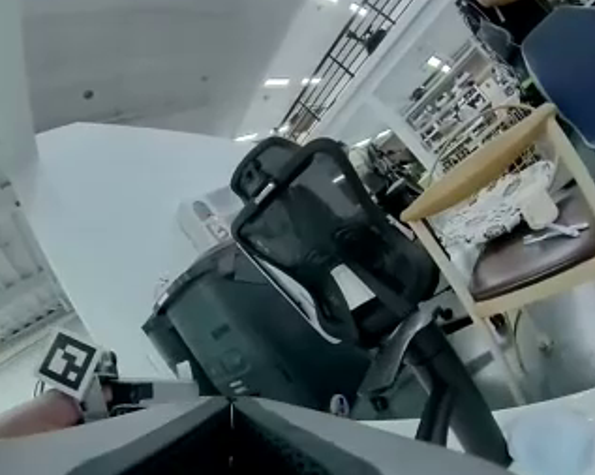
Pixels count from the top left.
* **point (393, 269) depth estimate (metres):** 1.01
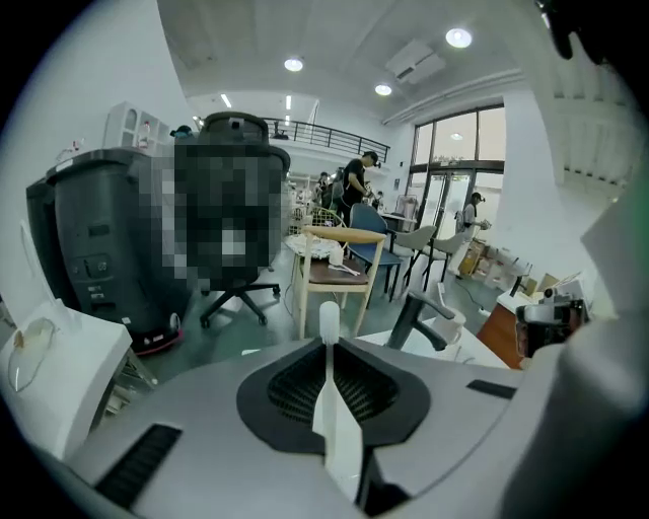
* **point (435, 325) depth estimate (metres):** 0.39
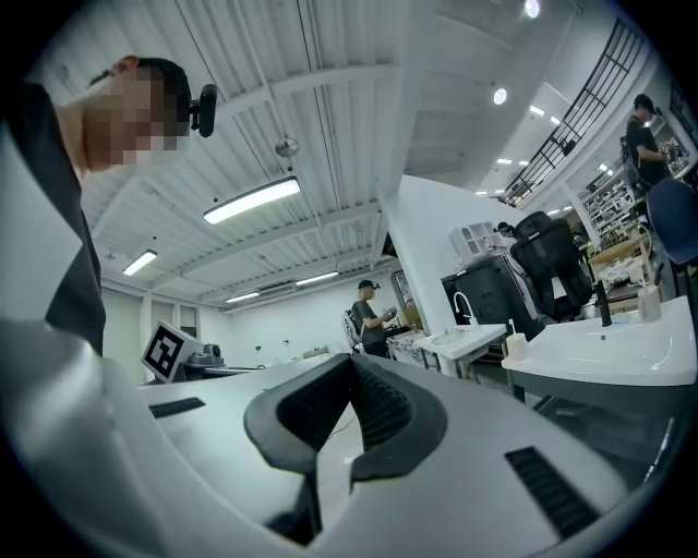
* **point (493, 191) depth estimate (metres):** 5.19
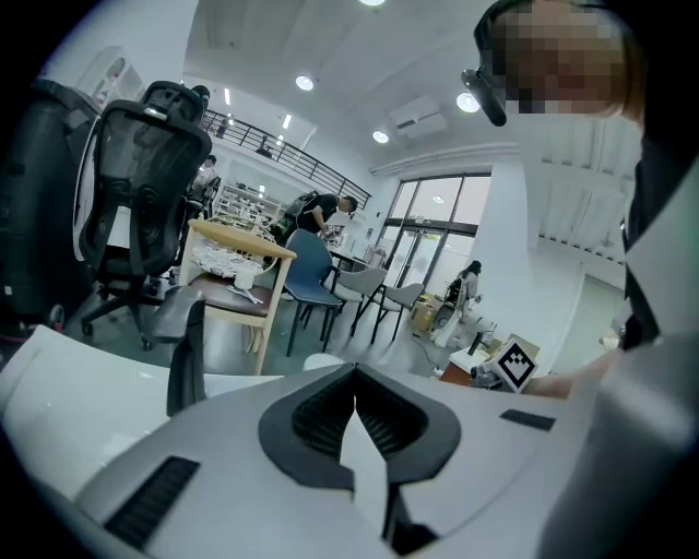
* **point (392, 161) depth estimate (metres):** 5.28
